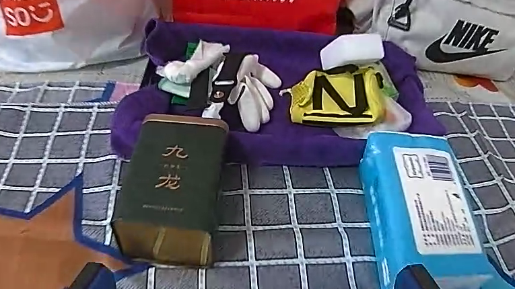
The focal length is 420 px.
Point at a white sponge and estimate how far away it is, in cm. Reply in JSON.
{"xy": [353, 48], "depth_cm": 43.1}
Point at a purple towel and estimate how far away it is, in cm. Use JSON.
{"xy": [302, 146], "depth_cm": 40.1}
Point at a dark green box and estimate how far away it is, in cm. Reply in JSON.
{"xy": [172, 196], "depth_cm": 31.0}
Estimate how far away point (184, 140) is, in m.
0.35
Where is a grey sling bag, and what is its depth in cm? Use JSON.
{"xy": [457, 21], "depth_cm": 51.4}
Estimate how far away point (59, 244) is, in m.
0.33
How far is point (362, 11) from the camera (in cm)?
54.7
